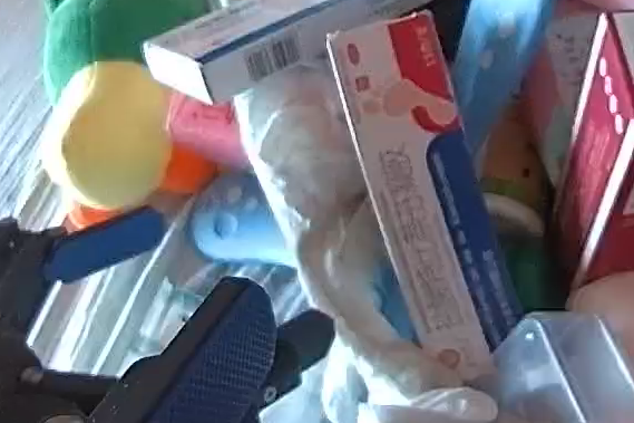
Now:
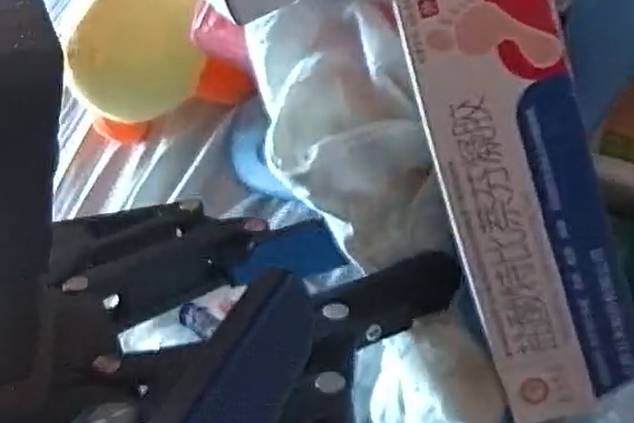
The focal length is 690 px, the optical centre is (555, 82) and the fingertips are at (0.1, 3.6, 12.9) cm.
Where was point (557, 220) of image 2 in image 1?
[458, 231]
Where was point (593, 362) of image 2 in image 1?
[489, 332]
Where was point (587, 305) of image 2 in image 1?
[483, 292]
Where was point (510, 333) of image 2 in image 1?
[429, 315]
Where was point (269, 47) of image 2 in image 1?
[250, 109]
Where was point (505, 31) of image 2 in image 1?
[416, 99]
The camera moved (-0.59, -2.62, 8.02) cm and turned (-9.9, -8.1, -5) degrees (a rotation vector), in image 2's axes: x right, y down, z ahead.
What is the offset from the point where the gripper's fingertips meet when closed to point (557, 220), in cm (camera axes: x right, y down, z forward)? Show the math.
Same point in image 1: (458, 231)
Lens distortion: small
With the camera's turn undone = (458, 231) rotated by (9.9, 8.1, 5) degrees = (550, 104)
Shift in y = 104 - 220 = -116 px
Pixels from centre = 104 - 82 = 22 px
Depth = (focal length * move down - pixels from centre * move ahead) / shift = (690 * (-2.62) - 22 * 8.02) / (-116) = (-1807.8 - 176.44) / (-116) = -1984.24 / (-116) = 17.1 cm
Right of the camera = (x - centre x) * depth / focal length = (557 - 555) * 17.1 / 690 = 0.0 cm
Down from the camera = (y - centre y) * depth / focal length = (220 - 82) * 17.1 / 690 = 3.4 cm
Offset = (right, down, depth) - fingertips = (0.0, 3.4, 17.1) - (0.1, 3.6, 12.9) = (-0.1, -0.2, 4.2) cm
If I closed now, would that point be between the fingertips? no
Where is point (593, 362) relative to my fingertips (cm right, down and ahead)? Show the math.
Same point in image 1: (489, 332)
Lens distortion: large, but it mostly cancels out here
With the camera's turn undone = (489, 332) rotated by (9.9, 8.1, 5) degrees = (572, 201)
Shift in y = 201 - 362 = -161 px
Pixels from centre = 201 - 82 = 119 px
Depth = (focal length * move down - pixels from centre * move ahead) / shift = (690 * (-2.62) - 119 * 8.02) / (-161) = (-1807.8 - 954.38) / (-161) = -2762.18 / (-161) = 17.2 cm
Right of the camera ~ 1.0 cm
Down from the camera ~ 7.4 cm
Offset = (right, down, depth) - fingertips = (1.0, 7.4, 17.2) - (0.1, 3.6, 12.9) = (0.9, 3.8, 4.3) cm
If I closed now, would that point be between the fingertips? no
